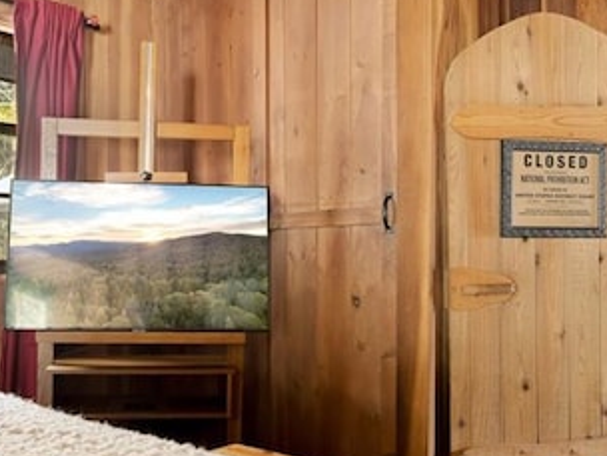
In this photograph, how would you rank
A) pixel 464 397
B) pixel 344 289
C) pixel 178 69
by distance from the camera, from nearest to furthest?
pixel 464 397 → pixel 344 289 → pixel 178 69

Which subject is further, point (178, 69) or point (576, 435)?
point (178, 69)

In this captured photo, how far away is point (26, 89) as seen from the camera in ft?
10.8

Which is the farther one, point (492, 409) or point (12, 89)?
point (12, 89)

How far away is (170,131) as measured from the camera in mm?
3285

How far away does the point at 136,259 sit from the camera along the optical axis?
286 centimetres

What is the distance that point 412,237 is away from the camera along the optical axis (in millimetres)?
2890

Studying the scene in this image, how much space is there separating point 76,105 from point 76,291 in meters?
1.15

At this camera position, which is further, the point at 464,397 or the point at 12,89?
the point at 12,89

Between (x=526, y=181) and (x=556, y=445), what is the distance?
3.13ft

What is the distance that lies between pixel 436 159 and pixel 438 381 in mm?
879

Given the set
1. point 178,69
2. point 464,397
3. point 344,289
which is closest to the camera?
point 464,397

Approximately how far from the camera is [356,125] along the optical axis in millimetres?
3113

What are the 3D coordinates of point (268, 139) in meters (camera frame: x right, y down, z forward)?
(-0.17, -0.43, 3.43)

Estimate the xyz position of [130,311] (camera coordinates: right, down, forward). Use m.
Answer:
(-0.71, 0.34, 2.85)

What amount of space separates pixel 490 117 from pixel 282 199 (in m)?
1.07

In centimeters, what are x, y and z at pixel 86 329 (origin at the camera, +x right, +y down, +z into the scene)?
(-88, 41, 280)

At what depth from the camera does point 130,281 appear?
2852mm

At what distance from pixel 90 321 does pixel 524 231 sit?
1.70 meters

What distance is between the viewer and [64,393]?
301cm

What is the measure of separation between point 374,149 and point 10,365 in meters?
1.90

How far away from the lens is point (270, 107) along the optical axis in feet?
11.2

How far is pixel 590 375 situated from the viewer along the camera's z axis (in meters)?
2.71
